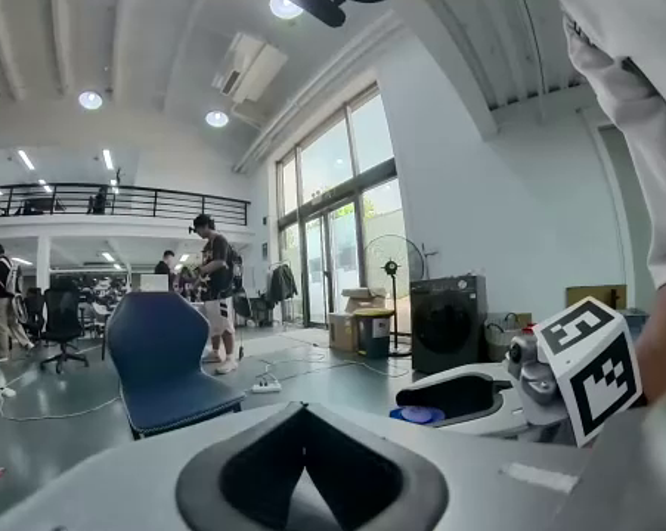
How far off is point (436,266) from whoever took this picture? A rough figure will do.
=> Its depth is about 2.59 metres.
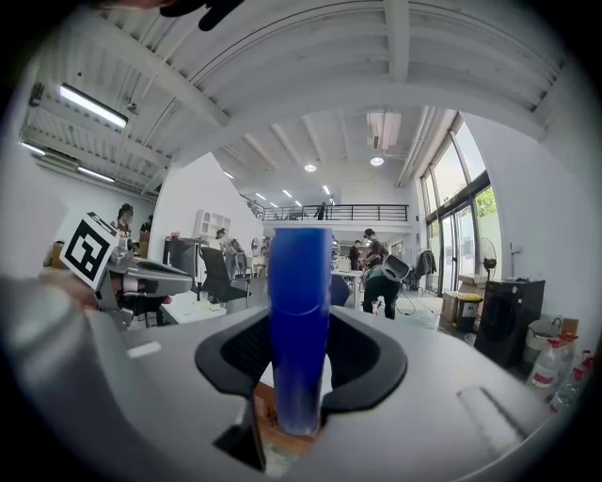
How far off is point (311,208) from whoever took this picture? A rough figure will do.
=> Its depth is about 7.37 metres.
